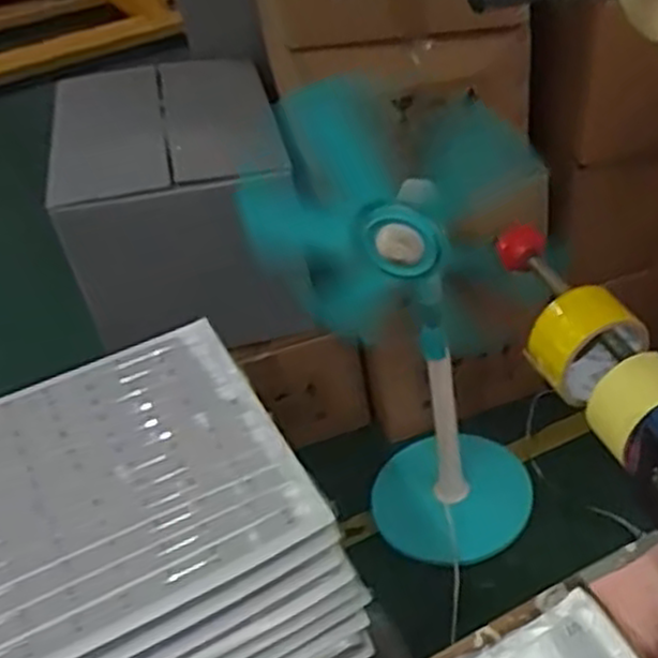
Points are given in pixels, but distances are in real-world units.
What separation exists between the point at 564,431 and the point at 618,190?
0.47 meters

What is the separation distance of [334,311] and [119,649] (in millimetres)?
552

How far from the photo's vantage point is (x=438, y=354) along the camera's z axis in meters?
1.17

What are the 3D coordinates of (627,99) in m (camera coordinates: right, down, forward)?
(0.445, -0.345, 1.139)

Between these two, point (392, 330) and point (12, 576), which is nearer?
point (12, 576)

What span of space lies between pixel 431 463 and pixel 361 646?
55.2 centimetres

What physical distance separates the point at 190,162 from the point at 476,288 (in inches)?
19.46

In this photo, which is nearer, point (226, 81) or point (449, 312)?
point (449, 312)

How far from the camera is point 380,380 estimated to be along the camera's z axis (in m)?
1.40

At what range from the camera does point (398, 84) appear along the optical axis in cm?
115.5

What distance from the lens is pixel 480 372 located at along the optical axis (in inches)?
56.78

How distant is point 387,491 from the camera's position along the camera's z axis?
54.42 inches

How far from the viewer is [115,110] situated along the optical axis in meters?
1.45

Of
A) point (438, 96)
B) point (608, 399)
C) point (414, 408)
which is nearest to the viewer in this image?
point (608, 399)

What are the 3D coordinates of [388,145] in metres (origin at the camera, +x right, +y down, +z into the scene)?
(0.095, -0.275, 1.213)

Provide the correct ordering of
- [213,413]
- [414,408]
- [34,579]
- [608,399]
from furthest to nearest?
1. [414,408]
2. [213,413]
3. [34,579]
4. [608,399]

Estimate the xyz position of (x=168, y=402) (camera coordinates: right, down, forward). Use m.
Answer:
(-0.156, 0.076, 0.863)

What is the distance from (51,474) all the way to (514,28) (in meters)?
0.80

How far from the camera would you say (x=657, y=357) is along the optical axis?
1.875 ft

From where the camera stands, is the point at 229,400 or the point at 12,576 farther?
the point at 229,400

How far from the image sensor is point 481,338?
53.97 inches

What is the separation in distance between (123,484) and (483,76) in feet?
2.41

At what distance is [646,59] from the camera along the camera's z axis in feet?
3.58
